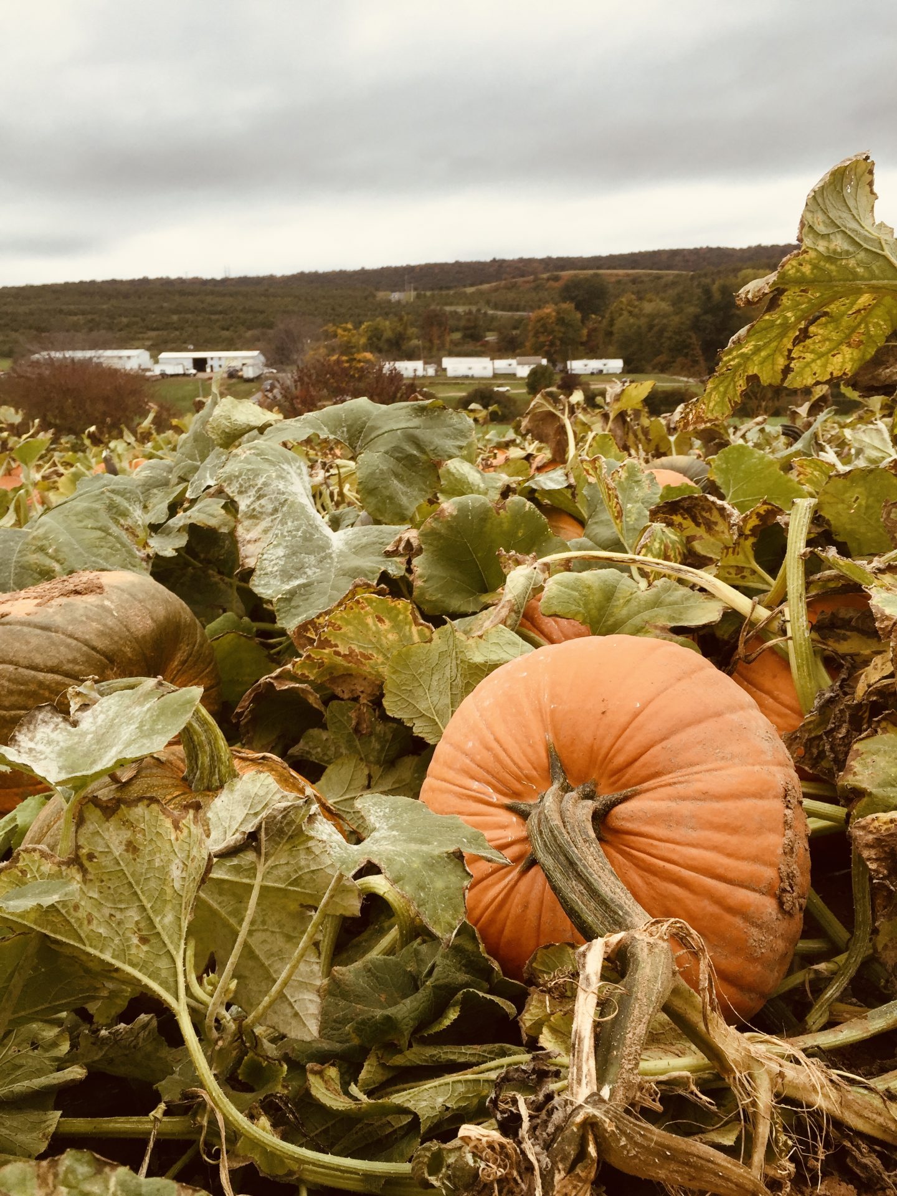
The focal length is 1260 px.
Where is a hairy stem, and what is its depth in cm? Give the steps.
Position in the image: (797, 612)
Edge pixels: (797, 499), (806, 712)
Apparent span = √((806 - 797)² + (712 - 499)²) = 213 px
Real span ≈ 21.1 cm
Depth = focal length × real span / apparent span = 1260 × 21.1 / 213 = 124.8 cm
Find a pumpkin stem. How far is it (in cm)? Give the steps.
Position in the image: (192, 740)
Edge pixels: (123, 677), (232, 778)
Apparent span = √((232 - 123)² + (778 - 677)²) = 149 px
Real span ≈ 13.7 cm
Depth = focal length × real span / apparent span = 1260 × 13.7 / 149 = 115.9 cm
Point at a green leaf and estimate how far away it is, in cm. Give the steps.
Position in the image: (274, 912)
Edge pixels: (267, 1024), (286, 794)
Apparent span = √((286 - 267)² + (1024 - 794)²) = 231 px
Real span ≈ 17.8 cm
Depth = focal length × real span / apparent span = 1260 × 17.8 / 231 = 97.1 cm
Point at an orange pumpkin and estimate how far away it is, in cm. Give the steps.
Position in the image: (669, 807)
Edge pixels: (464, 700), (802, 904)
Apparent span = √((802 - 464)² + (904 - 700)²) = 395 px
Real span ≈ 34.9 cm
Depth = focal length × real span / apparent span = 1260 × 34.9 / 395 = 111.3 cm
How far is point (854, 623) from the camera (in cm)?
126.0
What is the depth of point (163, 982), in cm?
93.3
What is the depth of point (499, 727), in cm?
116.8
